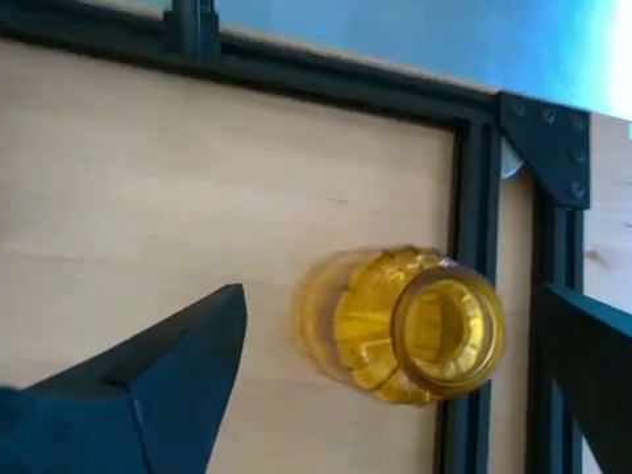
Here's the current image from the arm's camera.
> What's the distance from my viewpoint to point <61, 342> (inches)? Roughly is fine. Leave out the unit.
8
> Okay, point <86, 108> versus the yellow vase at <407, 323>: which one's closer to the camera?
yellow vase at <407, 323>
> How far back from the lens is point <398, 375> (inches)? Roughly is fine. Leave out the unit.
5
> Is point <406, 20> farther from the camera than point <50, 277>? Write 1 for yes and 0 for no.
1
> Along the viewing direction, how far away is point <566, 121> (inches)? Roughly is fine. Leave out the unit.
10
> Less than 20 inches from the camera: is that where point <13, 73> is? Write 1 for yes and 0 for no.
1
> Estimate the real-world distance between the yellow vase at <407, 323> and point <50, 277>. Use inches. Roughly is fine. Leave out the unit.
7
